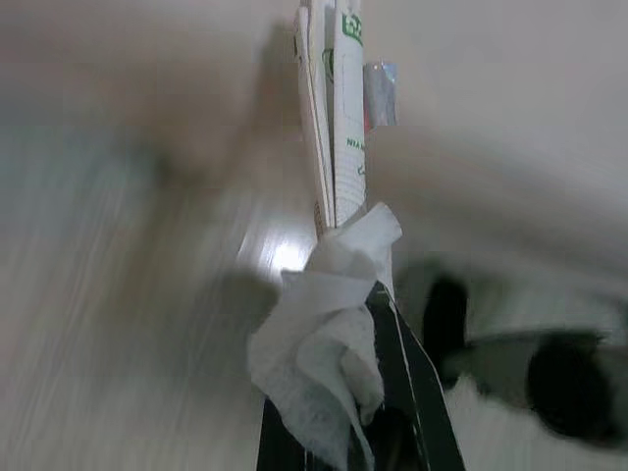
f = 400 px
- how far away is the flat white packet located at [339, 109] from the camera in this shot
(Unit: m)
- Approximately 0.123 meters.
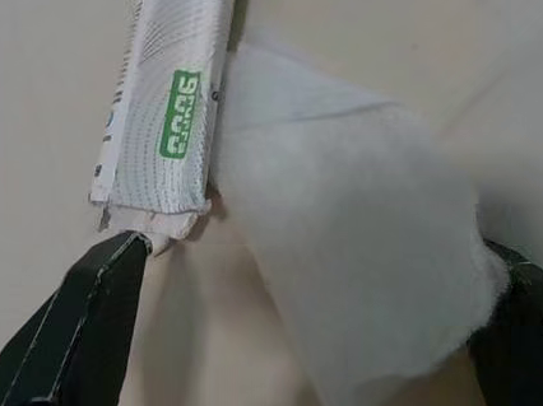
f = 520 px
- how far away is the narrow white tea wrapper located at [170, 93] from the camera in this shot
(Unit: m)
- Approximately 0.118 meters.
